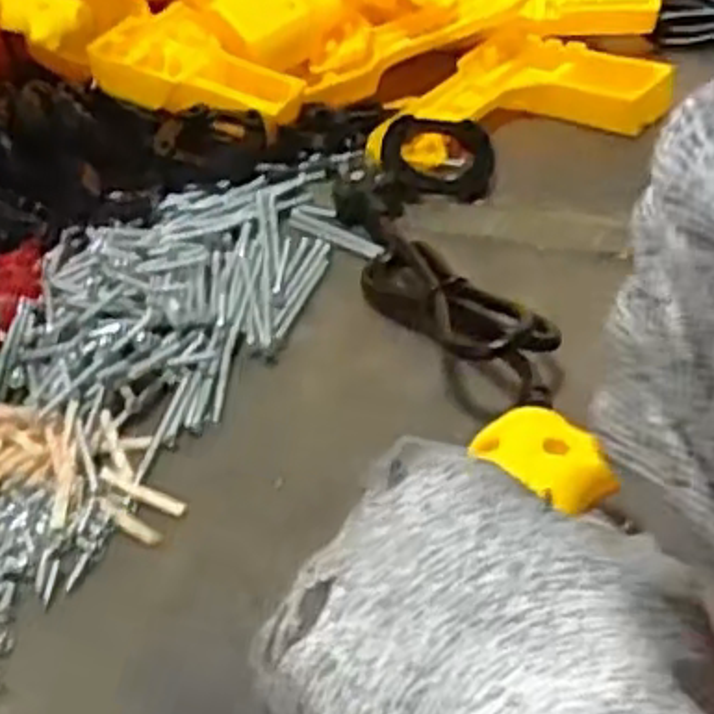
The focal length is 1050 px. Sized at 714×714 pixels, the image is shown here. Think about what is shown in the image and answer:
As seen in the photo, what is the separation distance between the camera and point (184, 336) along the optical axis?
17.09 inches

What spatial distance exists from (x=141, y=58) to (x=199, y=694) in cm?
40.1

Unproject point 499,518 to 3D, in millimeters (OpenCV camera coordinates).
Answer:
(32, 35, 237)

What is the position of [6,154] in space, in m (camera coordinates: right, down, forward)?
(-0.178, -0.102, 0.521)

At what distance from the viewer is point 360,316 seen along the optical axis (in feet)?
1.482

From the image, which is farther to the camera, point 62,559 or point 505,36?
point 505,36

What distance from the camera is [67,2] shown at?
0.551 meters

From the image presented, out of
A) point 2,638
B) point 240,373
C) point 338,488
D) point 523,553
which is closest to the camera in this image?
point 523,553

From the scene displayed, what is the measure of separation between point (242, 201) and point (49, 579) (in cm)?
23.6

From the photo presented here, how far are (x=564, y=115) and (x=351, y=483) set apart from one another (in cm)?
30.0

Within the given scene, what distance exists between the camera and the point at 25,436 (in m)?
0.387

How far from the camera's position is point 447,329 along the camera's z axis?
39.7cm

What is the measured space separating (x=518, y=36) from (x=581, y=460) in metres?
0.370

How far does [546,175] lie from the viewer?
21.06 inches

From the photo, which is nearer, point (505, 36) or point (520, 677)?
point (520, 677)

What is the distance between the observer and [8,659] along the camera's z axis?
327mm

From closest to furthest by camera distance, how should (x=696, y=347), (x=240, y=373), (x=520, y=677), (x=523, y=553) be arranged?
(x=696, y=347) → (x=520, y=677) → (x=523, y=553) → (x=240, y=373)

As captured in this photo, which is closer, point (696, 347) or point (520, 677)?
point (696, 347)

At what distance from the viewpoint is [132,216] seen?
49.3cm

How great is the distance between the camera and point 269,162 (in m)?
0.552

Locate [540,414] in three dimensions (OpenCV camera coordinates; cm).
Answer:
(5.8, 1.8, 33.3)

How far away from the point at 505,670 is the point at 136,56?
1.569 feet

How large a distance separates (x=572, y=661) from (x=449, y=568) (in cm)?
3.7
